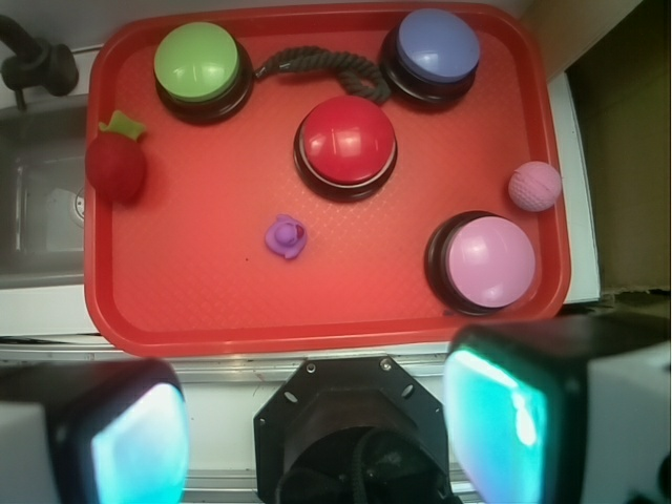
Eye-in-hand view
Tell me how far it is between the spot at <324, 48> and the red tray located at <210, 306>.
Around 24.0 cm, point to point.

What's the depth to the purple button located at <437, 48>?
Somewhere near 26.4 cm.

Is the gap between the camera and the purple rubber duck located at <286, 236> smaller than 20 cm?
no

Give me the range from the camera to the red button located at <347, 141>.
Close to 26.0 cm.

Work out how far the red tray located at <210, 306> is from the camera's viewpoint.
Its depth is about 28.4 cm.

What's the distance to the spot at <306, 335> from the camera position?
That's 27.6 cm.

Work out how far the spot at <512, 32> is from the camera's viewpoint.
Approximately 29.8 cm.

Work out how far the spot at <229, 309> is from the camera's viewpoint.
28.4 cm, roughly.

